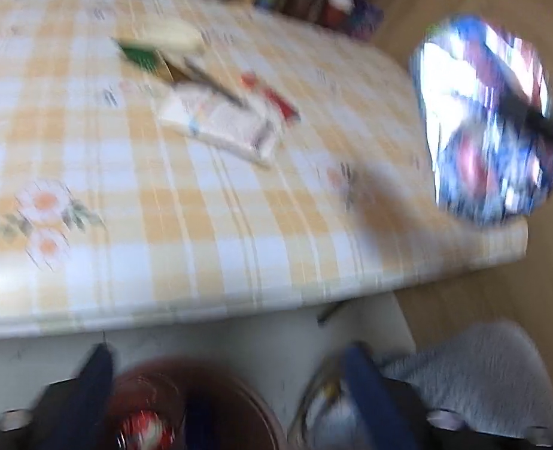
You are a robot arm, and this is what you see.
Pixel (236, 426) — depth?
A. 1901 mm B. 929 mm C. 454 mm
C
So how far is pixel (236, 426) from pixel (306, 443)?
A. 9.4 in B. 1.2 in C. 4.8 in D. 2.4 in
A
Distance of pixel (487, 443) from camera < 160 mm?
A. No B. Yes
B
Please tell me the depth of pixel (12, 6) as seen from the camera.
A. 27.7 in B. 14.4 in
B
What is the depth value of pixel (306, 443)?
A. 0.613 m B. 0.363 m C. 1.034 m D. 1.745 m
A
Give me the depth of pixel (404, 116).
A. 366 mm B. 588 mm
B
